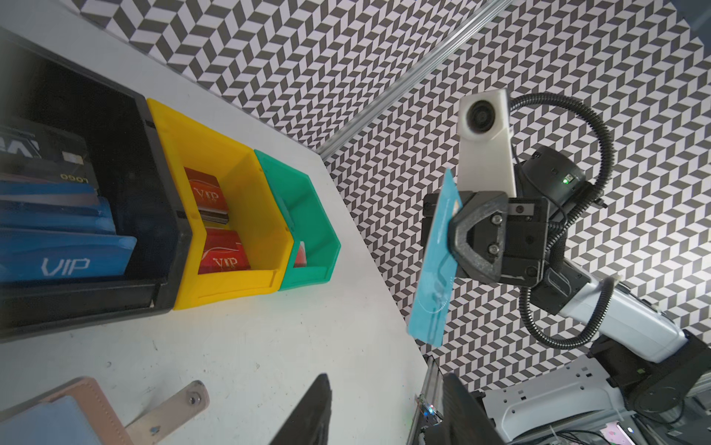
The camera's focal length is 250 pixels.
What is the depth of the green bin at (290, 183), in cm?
40.3
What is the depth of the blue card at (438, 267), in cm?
14.0
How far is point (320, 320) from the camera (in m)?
0.424
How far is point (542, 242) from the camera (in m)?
0.190
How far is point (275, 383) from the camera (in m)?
0.295
